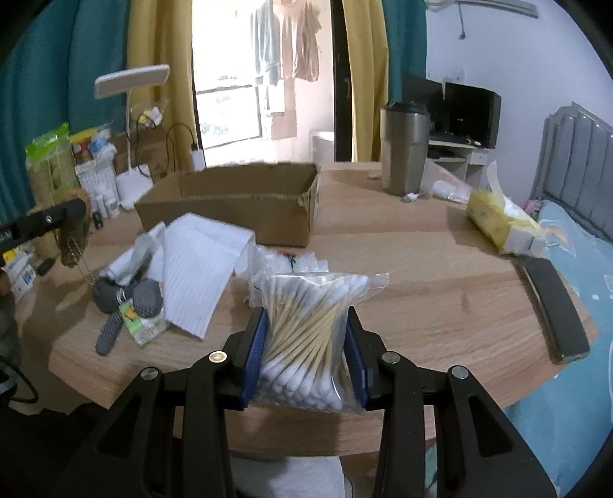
### please estimate depth for point 341,267
I'd say 24.8 cm.

### Can you see whether point 211,134 or point 168,250 is farther from the camera?
The farther one is point 211,134.

### How much further from the lens than point 197,239 is point 413,143?
11.7 cm behind.

### How much distance lies between point 413,143 and point 197,239, point to point?
34.5 cm

